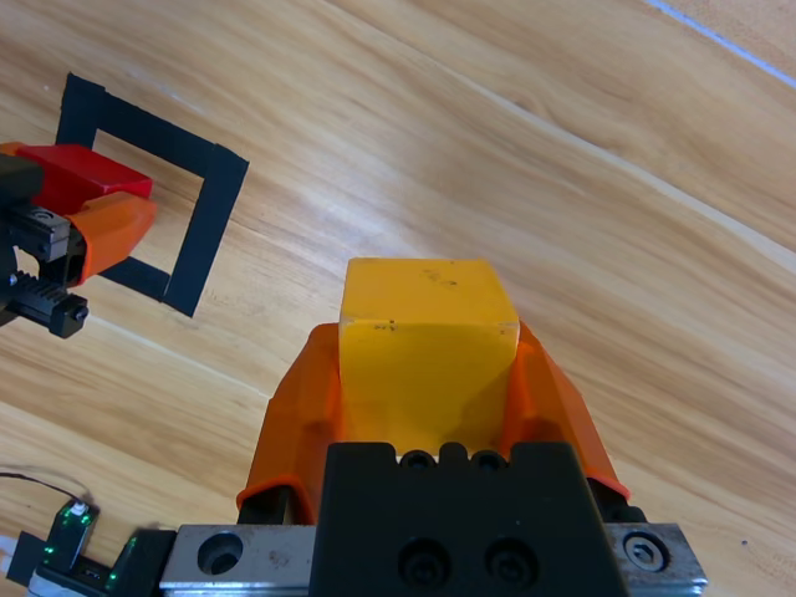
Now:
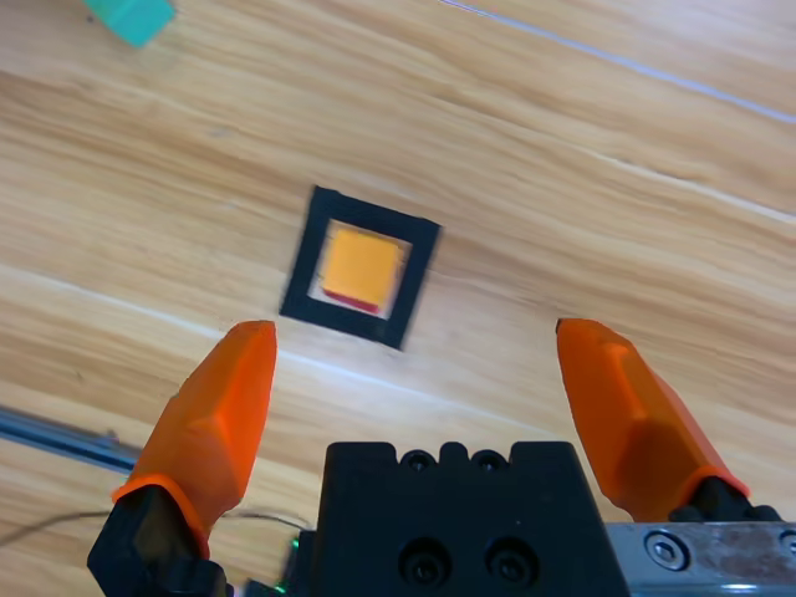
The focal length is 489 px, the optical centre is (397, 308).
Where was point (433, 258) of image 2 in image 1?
[234, 204]
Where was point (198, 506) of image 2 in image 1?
on the gripper
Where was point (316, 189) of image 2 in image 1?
[69, 78]
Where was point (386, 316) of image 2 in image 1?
[169, 270]
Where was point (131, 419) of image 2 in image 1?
out of view
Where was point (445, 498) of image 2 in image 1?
on the gripper
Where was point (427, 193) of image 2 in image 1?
[228, 110]
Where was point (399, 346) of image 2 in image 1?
[192, 312]
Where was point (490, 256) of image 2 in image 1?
[312, 214]
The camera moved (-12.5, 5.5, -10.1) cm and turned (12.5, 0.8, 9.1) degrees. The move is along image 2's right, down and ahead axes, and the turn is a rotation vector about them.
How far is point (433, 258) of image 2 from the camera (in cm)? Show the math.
Same point in image 1: (234, 204)
Lens distortion: small
With the camera's turn undone = (234, 204) rotated by (-12.5, -0.8, -9.1) degrees = (223, 339)
Disparity in x = 223 - 433 = -210 px
Pixels from centre = 223 - 397 = -174 px
Depth = (focal length * move right - pixels from centre * move ahead) / disparity = (489 * (-12.5) - (-174) * (-10.1)) / (-210) = (-6112.5 - 1757.4) / (-210) = -7869.9 / (-210) = 37.5 cm
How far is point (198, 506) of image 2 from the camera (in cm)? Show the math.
Same point in image 1: it moves with the camera, so can't triangulate
Depth by eye ≈ 9.3 cm
